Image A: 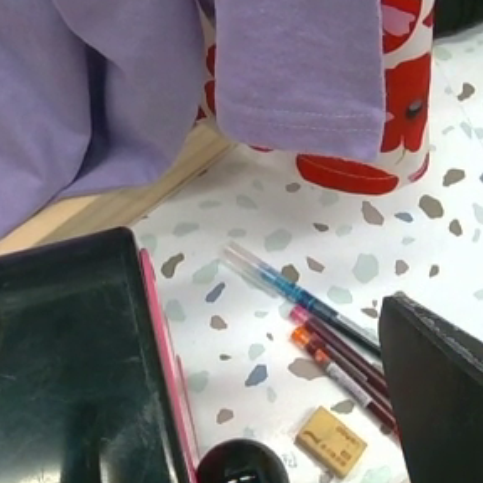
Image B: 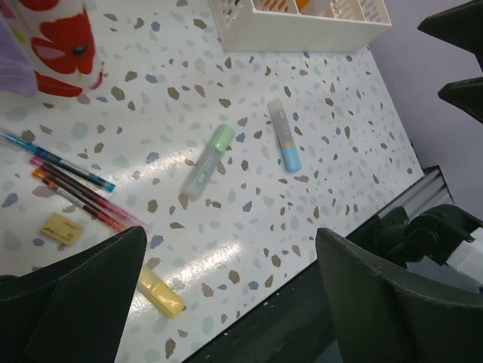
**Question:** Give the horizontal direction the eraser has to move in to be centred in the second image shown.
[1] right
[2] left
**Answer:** [1] right

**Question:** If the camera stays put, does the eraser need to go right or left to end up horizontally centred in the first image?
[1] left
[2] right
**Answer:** [1] left

